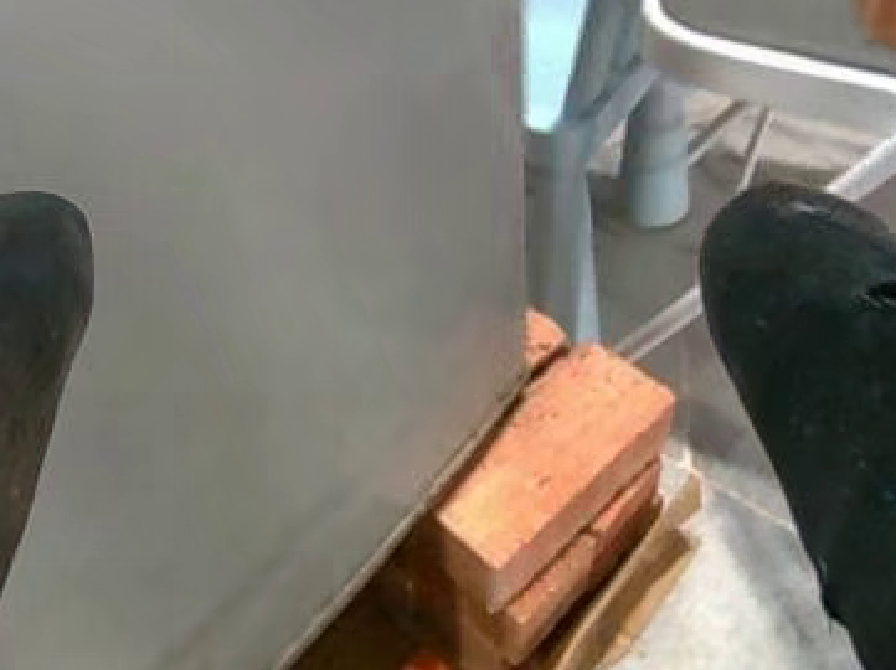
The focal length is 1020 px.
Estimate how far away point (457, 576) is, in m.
0.739
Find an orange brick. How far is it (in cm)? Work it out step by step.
Position in the image: (584, 430)
Edges: (446, 568), (642, 372)
Size in the image = √((642 - 446)² + (568 - 372)²) = 277 px
Physical size ≈ 21.9 cm
Depth = focal length × physical size / size in the image = 1020 × 21.9 / 277 = 80.6 cm
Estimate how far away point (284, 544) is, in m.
0.570
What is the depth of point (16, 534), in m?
0.085
